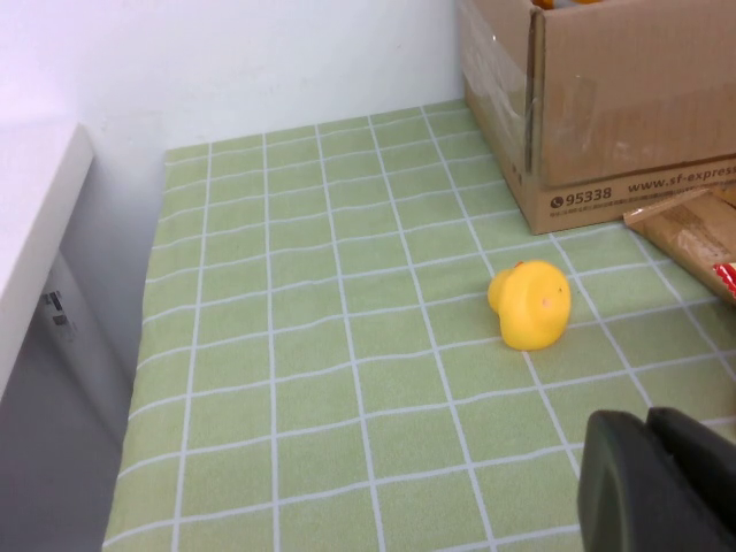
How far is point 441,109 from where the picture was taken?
It's 62.3 cm away.
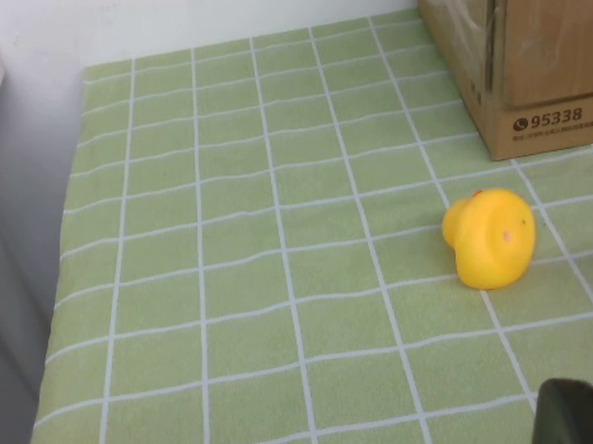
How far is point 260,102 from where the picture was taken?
It's 55.5 cm away.
